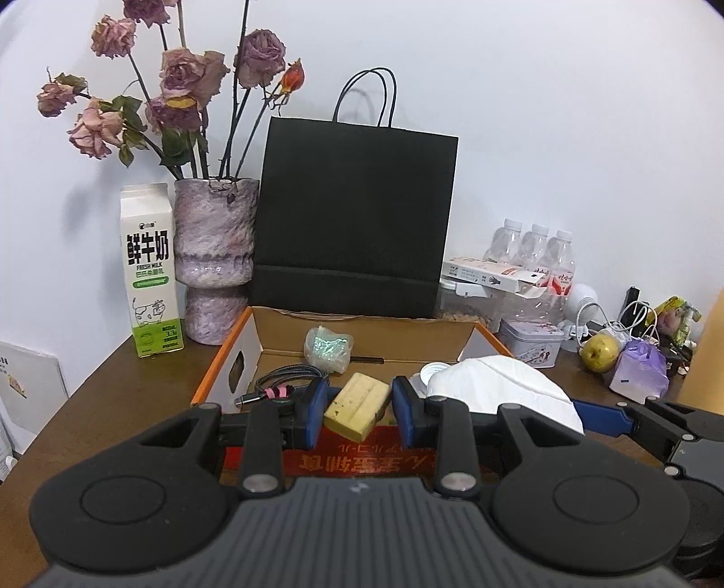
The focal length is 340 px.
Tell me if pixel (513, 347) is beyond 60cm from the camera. nope
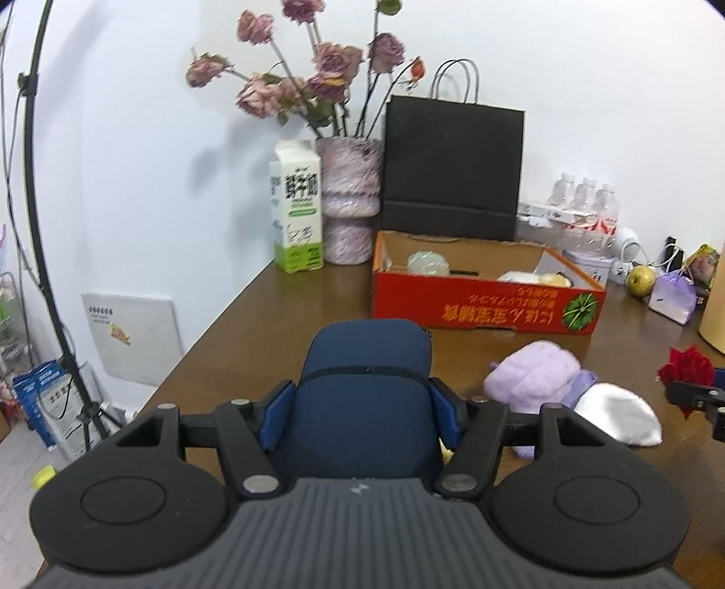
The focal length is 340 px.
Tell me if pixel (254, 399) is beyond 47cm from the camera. nope
